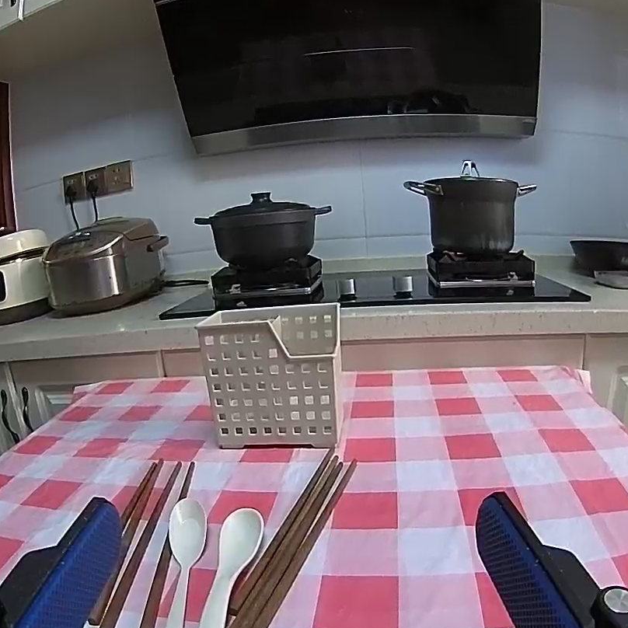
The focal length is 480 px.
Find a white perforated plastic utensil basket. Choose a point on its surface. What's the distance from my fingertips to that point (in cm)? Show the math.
Where the fingertips would meet: pixel (304, 506), depth ≈ 12.9 cm
White perforated plastic utensil basket: pixel (269, 364), depth ≈ 50.5 cm
Ahead = object depth − fingertip depth = 50.5 − 12.9 = 37.6 cm
Right of the fingertips ≈ -3.4 cm
Down from the fingertips ≈ -4.8 cm
Straight-line distance = √(ahead² + right² + down²) = √(37.6² + (-3.4)² + (-4.8)²) = 38.1 cm
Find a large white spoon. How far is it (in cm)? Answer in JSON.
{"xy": [243, 525], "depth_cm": 37.8}
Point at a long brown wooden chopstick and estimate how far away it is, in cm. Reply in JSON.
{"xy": [165, 553], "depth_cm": 36.7}
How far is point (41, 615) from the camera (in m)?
0.069
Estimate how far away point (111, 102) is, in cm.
122.9
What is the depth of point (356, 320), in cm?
74.0
